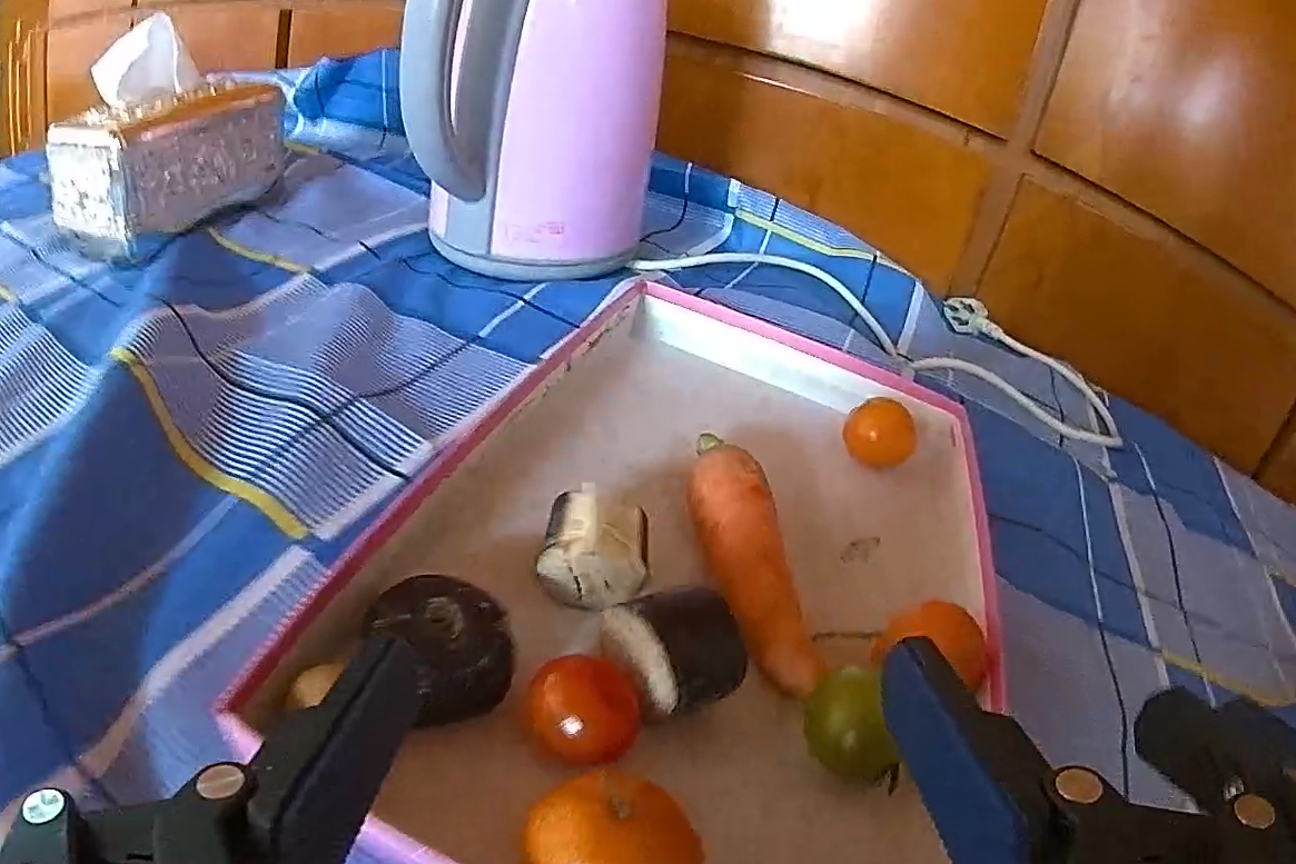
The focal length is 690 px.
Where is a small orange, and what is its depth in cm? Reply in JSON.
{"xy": [880, 430], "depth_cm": 30.2}
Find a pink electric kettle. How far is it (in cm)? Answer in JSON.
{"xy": [542, 79], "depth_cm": 32.6}
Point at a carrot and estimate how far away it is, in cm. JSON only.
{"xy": [748, 556], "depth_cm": 21.5}
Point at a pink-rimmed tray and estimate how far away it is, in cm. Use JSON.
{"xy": [477, 452], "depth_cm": 22.6}
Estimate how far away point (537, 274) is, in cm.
39.3
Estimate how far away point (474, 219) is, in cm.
37.4
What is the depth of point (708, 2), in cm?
47.0
